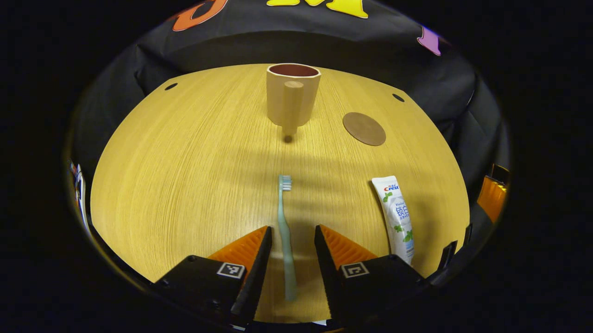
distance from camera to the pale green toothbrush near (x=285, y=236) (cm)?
13.0 centimetres or so.
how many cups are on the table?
there is one cup.
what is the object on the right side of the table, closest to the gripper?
it's a white tube of toothpaste.
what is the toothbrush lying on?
the wooden tabletop
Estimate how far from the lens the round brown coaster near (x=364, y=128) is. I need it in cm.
It's 22.5 centimetres away.
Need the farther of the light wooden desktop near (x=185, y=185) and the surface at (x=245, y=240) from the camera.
The light wooden desktop near (x=185, y=185), it's more distant.
